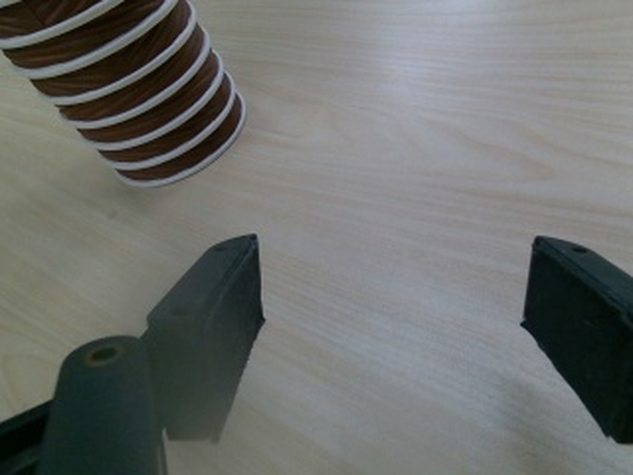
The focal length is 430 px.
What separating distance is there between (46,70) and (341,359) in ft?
0.57

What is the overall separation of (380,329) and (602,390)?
0.286 feet

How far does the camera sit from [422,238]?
171 mm

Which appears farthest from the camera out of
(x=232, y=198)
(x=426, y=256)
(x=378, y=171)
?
(x=232, y=198)

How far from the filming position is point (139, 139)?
222 mm

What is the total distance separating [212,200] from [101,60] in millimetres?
77

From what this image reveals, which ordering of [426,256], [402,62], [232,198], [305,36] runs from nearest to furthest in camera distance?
[426,256]
[232,198]
[402,62]
[305,36]

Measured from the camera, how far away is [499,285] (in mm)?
149

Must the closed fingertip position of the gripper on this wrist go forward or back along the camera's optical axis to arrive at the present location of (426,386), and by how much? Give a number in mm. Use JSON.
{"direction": "forward", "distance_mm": 26}

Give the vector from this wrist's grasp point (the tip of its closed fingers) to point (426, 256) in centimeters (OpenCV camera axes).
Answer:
(2.4, 0.1, 5.5)

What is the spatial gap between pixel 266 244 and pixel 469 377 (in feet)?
0.34

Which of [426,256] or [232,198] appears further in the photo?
[232,198]

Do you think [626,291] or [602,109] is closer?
[626,291]

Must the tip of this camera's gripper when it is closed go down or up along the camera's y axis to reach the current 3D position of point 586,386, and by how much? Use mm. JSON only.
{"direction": "down", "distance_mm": 22}

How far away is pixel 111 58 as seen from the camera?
0.637 feet

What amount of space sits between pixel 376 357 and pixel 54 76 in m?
0.18

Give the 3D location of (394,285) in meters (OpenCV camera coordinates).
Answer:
(0.030, 0.019, 0.163)

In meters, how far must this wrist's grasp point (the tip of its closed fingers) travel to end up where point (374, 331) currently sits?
0.05

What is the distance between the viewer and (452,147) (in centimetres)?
19.5

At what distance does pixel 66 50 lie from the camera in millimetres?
187

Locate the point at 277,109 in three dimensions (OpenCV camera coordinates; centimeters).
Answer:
(-2.2, -7.5, 25.6)

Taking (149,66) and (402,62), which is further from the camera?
(402,62)

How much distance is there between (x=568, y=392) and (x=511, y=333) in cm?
2.4

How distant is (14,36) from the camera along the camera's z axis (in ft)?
0.60

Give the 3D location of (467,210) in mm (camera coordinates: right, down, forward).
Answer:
(62, -11, 172)

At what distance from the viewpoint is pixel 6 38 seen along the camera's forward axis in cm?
18.6

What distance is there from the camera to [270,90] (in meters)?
0.27
